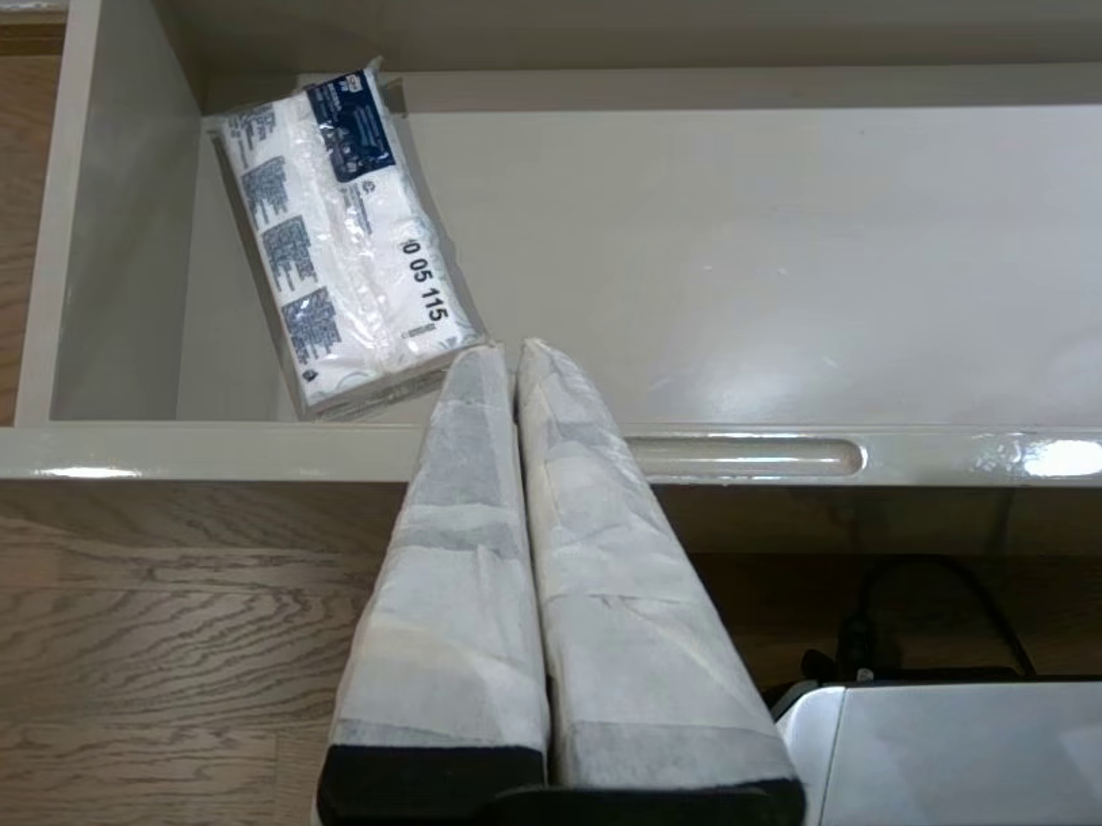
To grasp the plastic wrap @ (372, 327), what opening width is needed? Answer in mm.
roughly 103mm
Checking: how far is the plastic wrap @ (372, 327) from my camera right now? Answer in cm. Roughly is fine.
Its depth is about 49cm.
